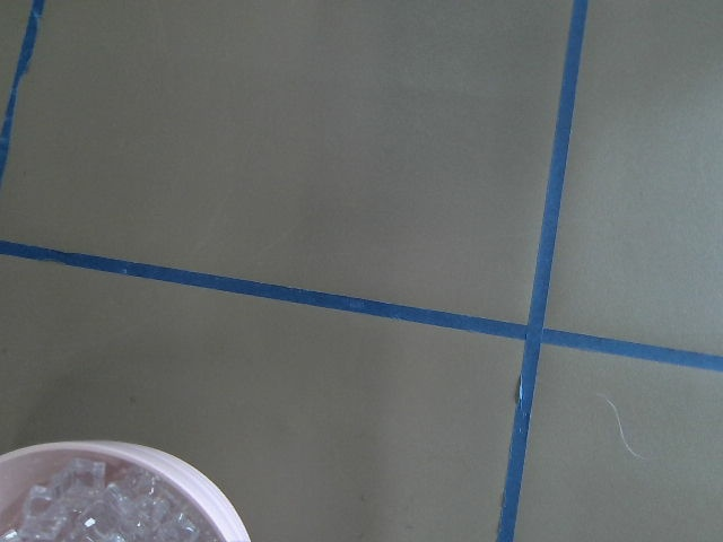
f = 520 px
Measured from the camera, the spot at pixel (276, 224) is thirty-seven centimetres away.
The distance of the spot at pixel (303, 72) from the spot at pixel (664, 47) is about twenty-five centimetres.
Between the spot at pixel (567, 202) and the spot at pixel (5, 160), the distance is forty-one centimetres.
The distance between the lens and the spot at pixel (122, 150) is thirty-eight centimetres.
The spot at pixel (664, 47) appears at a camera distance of thirty-six centimetres.
